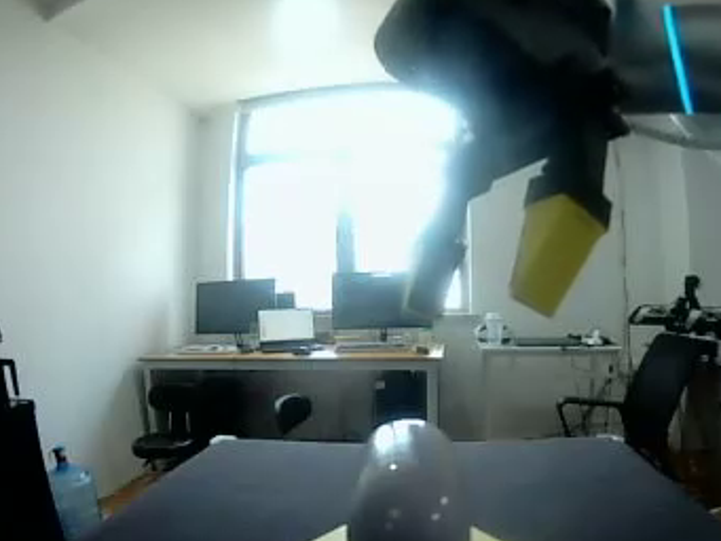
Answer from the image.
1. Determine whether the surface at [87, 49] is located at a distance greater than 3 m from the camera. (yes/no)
No.
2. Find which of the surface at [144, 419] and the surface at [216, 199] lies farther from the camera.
The surface at [216, 199] is further.
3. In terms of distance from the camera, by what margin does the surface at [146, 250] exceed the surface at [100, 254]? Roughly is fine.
It's 0.4 m deeper.
